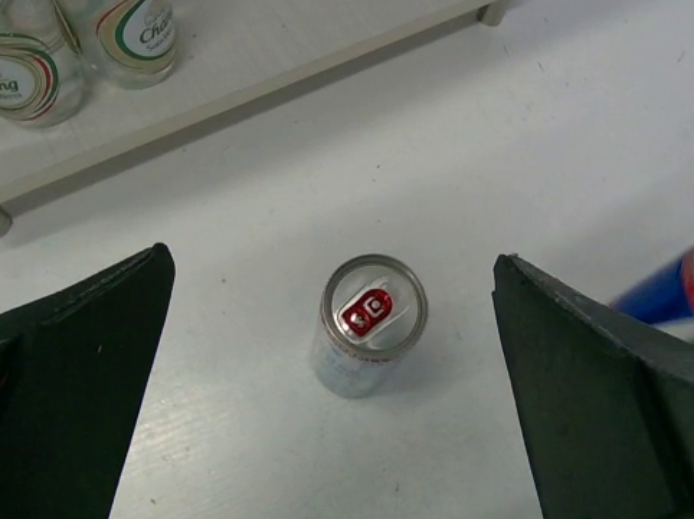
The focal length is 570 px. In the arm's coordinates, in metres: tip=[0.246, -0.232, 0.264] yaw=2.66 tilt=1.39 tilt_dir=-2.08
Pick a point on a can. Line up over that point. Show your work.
Can: pixel (373, 302)
Going straight down, the gripper lands at: (293, 408)
Error right in the image ≈ 0.031 m
Error up in the image ≈ 0.030 m
Image right, in the arm's axes = (cos(yaw), sin(yaw)) = (cos(2.66), sin(2.66)) = (-0.886, 0.463)
Image up, in the arm's axes = (-sin(yaw), cos(yaw)) = (-0.463, -0.886)
Move = error right × image right + error up × image up = 0.031 × (-0.886, 0.463) + 0.030 × (-0.463, -0.886) = (-0.041, -0.012) m
Target = tip + move = (0.246, -0.232) + (-0.041, -0.012) = (0.205, -0.244) m
Length of the move = √((-0.041)² + (-0.012)²) = 0.043 m
Lined up already (within 0.02 m)? 0.043 ≥ 0.02, so no
